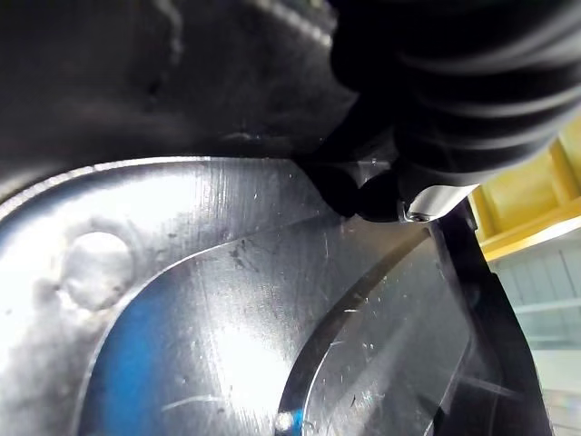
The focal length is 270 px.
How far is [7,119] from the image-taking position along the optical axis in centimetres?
4.4

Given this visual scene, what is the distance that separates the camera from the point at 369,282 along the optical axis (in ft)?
0.377

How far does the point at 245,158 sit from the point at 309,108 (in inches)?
0.91

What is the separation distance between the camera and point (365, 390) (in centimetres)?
10.3

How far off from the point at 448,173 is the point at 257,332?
0.218 feet

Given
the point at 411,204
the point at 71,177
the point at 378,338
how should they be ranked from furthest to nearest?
the point at 378,338
the point at 411,204
the point at 71,177

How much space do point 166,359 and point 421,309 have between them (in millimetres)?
118

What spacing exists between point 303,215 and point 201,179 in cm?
3.5

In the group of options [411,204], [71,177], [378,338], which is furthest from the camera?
[378,338]

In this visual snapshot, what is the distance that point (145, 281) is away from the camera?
0.064m

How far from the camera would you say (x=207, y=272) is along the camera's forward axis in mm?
72

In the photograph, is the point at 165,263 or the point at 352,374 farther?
the point at 352,374

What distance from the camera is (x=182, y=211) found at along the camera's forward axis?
69 millimetres

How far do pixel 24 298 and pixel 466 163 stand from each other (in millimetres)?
95

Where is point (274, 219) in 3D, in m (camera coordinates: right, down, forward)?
(-0.007, -0.002, 0.085)

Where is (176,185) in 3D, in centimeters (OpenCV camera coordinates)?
(-3.0, -1.0, 6.9)

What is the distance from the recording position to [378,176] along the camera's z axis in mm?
102

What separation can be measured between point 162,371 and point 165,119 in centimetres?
5.6

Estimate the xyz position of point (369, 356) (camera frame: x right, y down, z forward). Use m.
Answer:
(0.028, 0.051, 0.108)

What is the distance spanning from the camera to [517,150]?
0.061m

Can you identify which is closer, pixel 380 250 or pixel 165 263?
pixel 165 263

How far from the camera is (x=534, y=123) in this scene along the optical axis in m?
0.054

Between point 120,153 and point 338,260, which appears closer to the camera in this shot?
point 120,153
